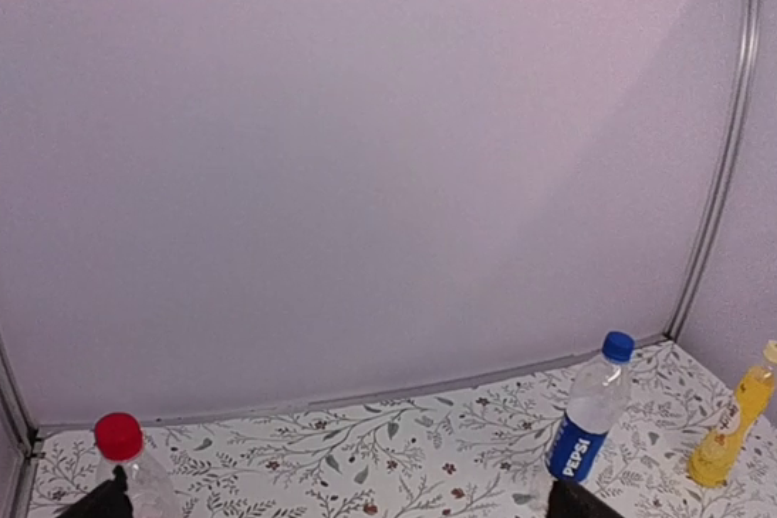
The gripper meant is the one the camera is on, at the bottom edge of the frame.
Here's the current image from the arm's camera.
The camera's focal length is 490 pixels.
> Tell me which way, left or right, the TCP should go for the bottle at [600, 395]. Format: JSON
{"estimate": "right"}
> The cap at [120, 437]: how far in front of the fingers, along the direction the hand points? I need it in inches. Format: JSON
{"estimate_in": 5.7}
